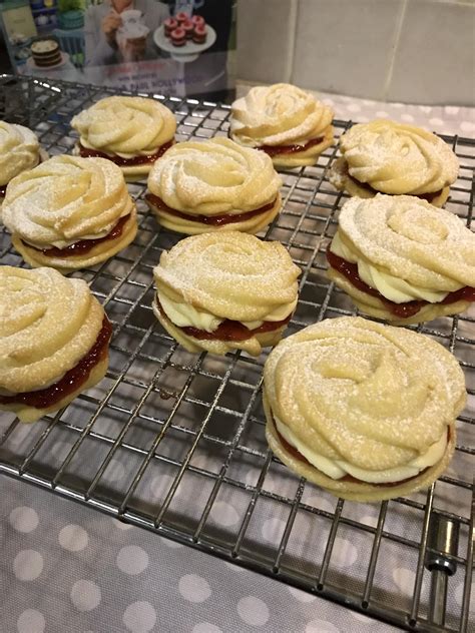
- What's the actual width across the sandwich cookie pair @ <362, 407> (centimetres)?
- Somewhere near 6.3 centimetres.
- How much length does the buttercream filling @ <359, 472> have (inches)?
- I make the buttercream filling @ <359, 472> about 2.1 inches.
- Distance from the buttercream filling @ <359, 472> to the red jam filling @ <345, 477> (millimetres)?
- approx 7 millimetres
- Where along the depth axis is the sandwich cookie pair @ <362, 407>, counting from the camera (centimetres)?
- Looks like 27.9 centimetres.
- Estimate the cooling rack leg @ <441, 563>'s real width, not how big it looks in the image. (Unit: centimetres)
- I'd estimate 0.9 centimetres.
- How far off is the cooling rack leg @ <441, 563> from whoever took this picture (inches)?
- 10.8 inches from the camera.
